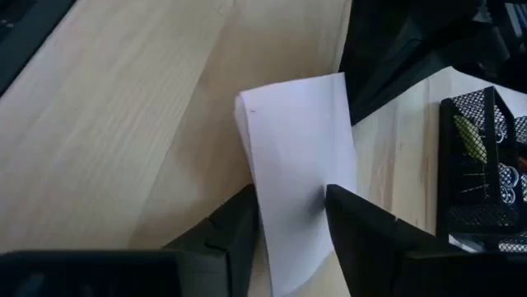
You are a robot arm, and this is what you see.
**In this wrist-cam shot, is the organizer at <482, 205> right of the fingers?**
Yes.

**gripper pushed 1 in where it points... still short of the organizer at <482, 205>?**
Yes.

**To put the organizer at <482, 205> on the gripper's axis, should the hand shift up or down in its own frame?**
Down.

